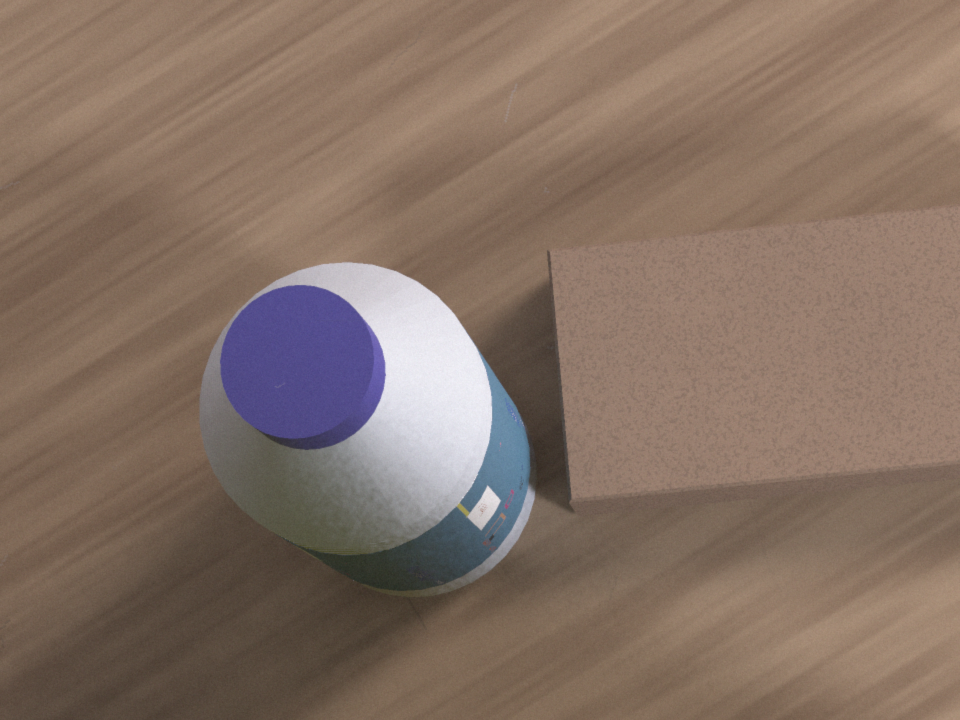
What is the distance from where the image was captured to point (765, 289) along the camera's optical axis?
1.873 feet

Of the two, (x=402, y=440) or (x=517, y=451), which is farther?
(x=517, y=451)

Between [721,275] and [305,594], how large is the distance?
12.9 cm

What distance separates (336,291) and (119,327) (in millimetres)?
141

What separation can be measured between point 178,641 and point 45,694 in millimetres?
36

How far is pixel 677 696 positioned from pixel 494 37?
6.85 inches

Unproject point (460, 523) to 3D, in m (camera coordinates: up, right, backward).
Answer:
(-0.036, -0.004, -0.525)

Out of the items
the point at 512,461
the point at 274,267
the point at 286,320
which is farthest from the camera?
the point at 274,267

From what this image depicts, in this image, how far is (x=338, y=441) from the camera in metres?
0.468

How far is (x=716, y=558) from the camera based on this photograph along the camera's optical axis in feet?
1.917

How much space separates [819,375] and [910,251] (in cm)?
3.7

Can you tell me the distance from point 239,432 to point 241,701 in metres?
0.128

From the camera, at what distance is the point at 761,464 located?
1.846 ft

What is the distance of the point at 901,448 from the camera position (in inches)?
22.01

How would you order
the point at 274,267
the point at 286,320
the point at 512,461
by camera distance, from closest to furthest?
the point at 286,320
the point at 512,461
the point at 274,267

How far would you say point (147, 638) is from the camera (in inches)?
23.60

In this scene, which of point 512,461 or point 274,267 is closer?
point 512,461

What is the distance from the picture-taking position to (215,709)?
594mm

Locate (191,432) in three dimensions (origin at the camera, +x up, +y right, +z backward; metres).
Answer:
(-0.018, -0.073, -0.609)

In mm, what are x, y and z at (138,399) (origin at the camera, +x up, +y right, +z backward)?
(-10, -87, -612)

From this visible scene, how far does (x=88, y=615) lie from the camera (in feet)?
1.977

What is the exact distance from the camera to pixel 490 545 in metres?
0.567
